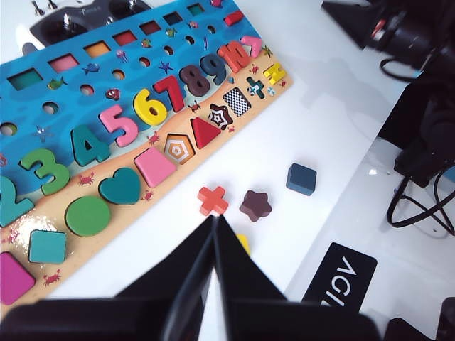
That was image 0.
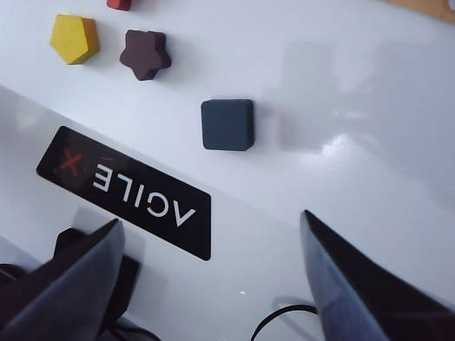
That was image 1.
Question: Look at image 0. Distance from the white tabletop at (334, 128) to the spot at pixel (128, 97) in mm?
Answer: 298 mm

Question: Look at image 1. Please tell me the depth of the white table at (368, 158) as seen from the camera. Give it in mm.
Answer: 246 mm

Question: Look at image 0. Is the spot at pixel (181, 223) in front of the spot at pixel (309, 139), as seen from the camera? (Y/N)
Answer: Y

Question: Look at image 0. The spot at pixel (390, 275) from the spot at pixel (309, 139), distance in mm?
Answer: 204 mm

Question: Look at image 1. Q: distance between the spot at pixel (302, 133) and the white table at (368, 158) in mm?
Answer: 44 mm

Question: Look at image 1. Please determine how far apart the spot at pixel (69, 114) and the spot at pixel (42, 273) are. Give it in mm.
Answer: 237 mm

